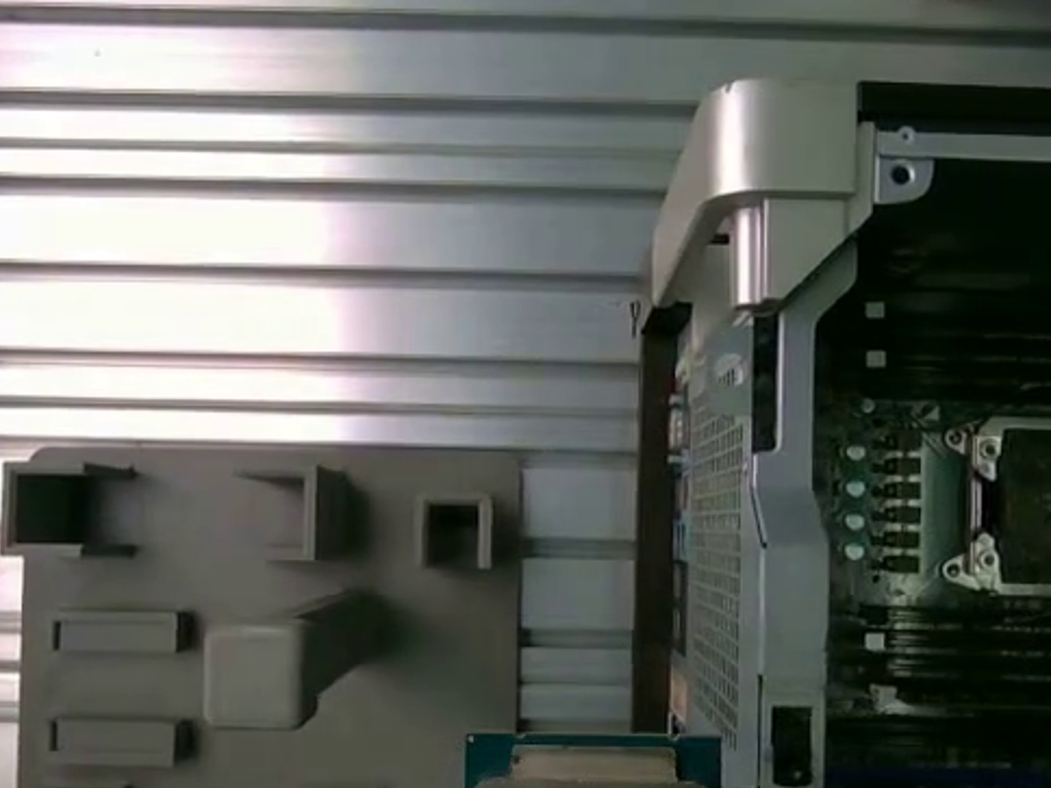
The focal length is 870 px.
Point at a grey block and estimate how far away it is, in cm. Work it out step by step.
Pixel: (81, 630)
Edge pixels: (53, 632), (190, 632)
Span in pixels = 190 - 53 = 137 px
Real span ≈ 5.8 cm
Depth = focal length * real span / span in pixels = 870 * 5.8 / 137 = 36.8 cm
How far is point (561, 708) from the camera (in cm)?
38.1
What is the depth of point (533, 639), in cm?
38.4
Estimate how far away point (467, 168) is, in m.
0.390
